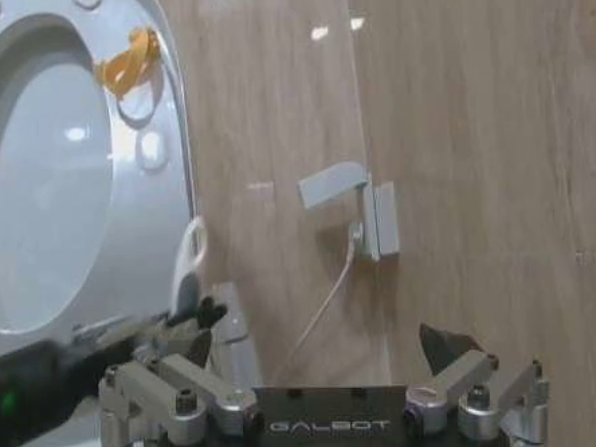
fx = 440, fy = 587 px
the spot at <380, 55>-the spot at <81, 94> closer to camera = spot at <81, 94>
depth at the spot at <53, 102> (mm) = 567
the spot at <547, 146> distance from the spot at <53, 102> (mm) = 569
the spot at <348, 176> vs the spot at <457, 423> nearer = spot at <457, 423>
